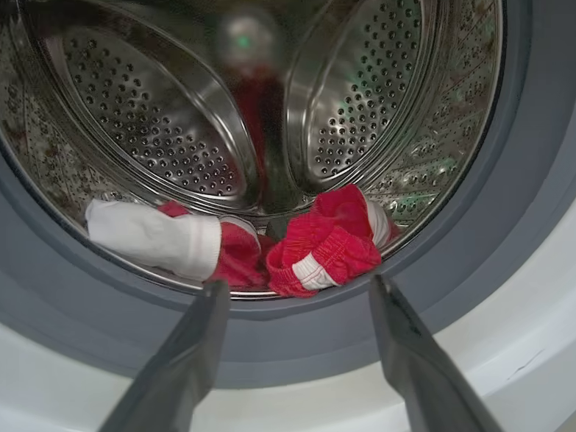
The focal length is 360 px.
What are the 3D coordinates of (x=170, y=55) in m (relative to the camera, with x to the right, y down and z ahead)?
(-0.134, -0.182, 0.417)

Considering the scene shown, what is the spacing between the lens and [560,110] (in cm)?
15.6

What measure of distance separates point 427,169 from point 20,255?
39.6 centimetres

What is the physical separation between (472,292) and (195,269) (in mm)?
182

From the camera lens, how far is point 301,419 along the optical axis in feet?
0.862

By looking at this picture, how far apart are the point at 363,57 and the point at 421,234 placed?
0.878ft

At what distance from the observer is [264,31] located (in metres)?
0.400

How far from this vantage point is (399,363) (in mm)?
75

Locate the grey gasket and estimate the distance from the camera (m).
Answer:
[524,210], 0.181 m

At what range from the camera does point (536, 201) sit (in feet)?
0.575

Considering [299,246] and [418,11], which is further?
[418,11]

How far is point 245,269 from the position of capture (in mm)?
284

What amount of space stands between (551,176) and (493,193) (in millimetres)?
37

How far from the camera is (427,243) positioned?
246 millimetres

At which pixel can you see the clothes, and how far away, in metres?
[321,249], 0.262 metres

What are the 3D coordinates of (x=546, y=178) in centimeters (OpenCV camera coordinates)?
(12.8, -1.8, 16.8)

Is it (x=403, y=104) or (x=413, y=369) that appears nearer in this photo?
(x=413, y=369)

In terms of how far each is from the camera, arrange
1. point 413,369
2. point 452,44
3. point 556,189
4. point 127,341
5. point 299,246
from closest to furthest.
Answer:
point 413,369
point 556,189
point 127,341
point 299,246
point 452,44

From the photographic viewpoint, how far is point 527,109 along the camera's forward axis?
0.582ft
